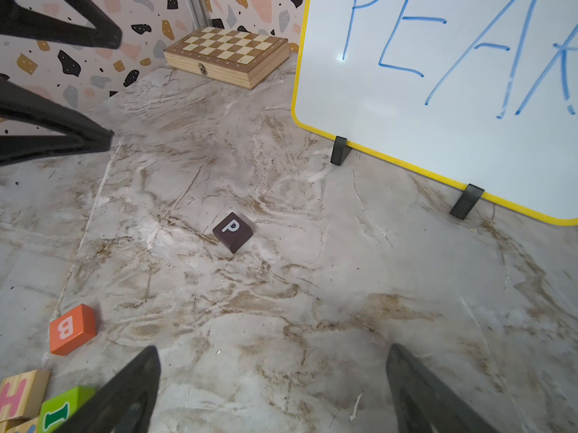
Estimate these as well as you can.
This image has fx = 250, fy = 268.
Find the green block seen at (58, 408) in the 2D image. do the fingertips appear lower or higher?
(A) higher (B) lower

(A)

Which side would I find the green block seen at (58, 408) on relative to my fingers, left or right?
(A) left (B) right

(A)

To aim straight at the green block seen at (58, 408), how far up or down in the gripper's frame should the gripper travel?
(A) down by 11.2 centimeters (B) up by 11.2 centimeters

(A)

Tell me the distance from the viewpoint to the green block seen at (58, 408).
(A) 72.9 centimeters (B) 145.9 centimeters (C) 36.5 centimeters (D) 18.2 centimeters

(D)

